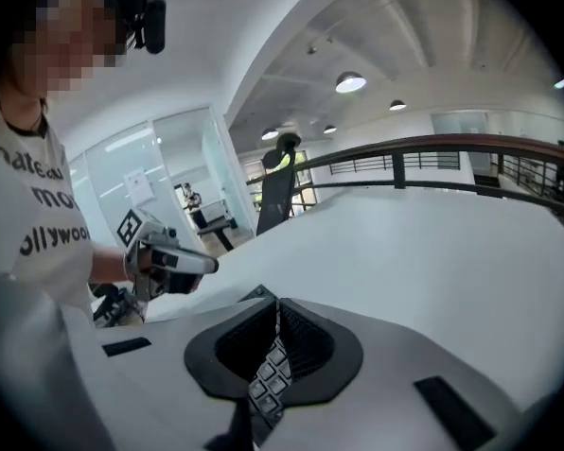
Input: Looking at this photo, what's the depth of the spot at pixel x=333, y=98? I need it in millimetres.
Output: About 3553mm
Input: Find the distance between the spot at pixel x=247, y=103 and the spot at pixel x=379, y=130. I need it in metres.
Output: About 4.506m
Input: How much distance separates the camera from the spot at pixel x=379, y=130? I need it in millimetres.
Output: About 3961mm
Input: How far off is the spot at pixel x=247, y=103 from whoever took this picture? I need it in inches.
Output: About 116.7in
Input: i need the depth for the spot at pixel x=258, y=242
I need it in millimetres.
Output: About 456mm
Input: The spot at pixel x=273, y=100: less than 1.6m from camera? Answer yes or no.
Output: No
